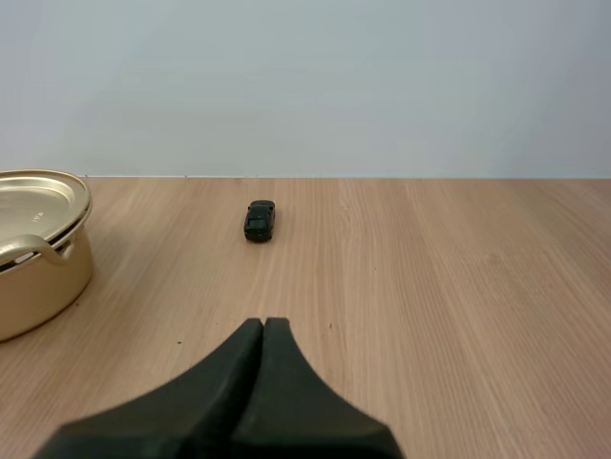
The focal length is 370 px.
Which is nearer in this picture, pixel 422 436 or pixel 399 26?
pixel 422 436

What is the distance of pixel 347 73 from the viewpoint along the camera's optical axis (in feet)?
1.351

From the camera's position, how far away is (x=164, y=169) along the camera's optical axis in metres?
0.490

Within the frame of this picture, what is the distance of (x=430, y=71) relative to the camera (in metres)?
0.407

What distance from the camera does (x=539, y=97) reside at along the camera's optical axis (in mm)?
419

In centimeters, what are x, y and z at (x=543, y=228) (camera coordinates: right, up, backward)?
(24.8, 0.6, -38.6)

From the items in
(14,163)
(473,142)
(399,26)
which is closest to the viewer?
(399,26)

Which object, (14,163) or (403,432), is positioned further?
(14,163)

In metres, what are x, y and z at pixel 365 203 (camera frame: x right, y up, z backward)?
(0.067, 0.035, -0.434)

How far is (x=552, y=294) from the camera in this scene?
1.005 ft

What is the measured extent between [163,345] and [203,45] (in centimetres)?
31.5

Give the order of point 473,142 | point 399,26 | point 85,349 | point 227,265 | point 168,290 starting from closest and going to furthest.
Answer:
point 85,349
point 168,290
point 227,265
point 399,26
point 473,142

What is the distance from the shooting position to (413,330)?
277 millimetres

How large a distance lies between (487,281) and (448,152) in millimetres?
203

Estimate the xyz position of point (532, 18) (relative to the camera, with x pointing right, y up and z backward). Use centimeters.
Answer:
(22.9, 21.9, -37.4)

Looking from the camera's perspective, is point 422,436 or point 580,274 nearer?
point 422,436

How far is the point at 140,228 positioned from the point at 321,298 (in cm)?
21.9

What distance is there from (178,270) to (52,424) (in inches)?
5.77

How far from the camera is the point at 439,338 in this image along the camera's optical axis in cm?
27.1

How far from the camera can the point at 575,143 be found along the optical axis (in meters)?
0.451

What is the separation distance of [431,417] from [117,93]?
1.503ft

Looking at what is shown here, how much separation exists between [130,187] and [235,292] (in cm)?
25.5

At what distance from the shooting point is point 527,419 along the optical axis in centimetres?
22.0
